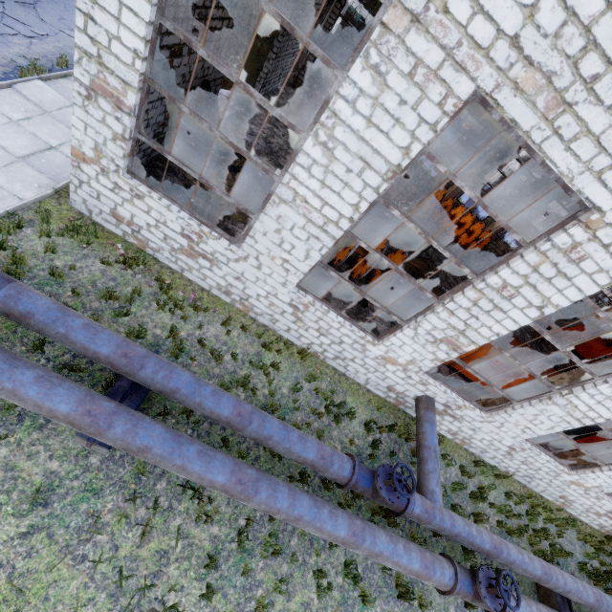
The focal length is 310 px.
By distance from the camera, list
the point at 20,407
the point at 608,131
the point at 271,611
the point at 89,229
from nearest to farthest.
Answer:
the point at 608,131 < the point at 20,407 < the point at 271,611 < the point at 89,229

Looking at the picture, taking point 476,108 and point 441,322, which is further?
point 476,108

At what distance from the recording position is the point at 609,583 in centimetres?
1159

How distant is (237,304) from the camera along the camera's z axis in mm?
8641

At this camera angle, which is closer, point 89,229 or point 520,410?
point 89,229

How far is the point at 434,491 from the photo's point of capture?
756 cm

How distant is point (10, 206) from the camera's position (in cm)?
664

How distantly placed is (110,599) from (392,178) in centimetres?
807

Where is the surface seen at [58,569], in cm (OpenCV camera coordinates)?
(-363, 386, 449)

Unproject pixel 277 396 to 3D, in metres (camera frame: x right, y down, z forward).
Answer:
(-0.74, 2.36, 7.98)

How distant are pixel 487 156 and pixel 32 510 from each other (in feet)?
85.1

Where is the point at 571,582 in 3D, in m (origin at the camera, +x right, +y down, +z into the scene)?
(7.36, 7.68, 8.49)

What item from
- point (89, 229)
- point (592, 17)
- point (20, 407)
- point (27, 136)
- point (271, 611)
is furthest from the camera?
point (27, 136)

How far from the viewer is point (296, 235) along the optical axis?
6656 millimetres

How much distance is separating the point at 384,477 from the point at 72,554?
5.62 metres

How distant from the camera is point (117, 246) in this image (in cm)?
754

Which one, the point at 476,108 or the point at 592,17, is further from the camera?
the point at 476,108

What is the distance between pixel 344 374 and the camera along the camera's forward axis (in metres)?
9.71

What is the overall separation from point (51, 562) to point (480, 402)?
11685mm

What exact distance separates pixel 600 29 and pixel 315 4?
16.8 meters

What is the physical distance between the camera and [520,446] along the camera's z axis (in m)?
10.2

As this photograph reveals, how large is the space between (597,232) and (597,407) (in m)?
5.59

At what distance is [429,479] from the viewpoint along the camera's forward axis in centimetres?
777
